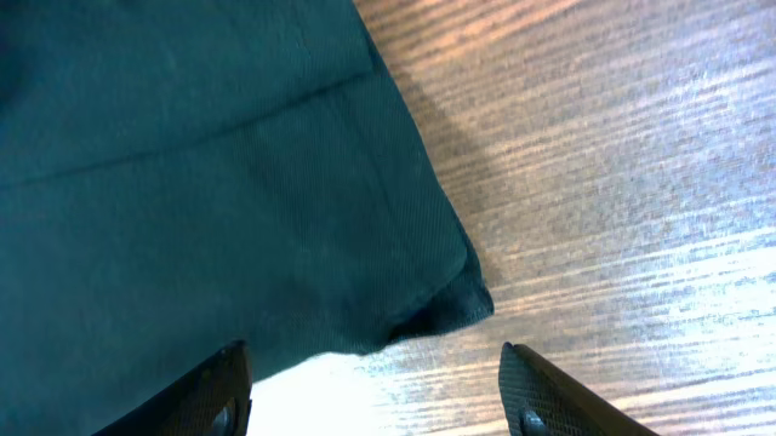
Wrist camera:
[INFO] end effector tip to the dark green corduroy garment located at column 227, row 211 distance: 7.9 cm
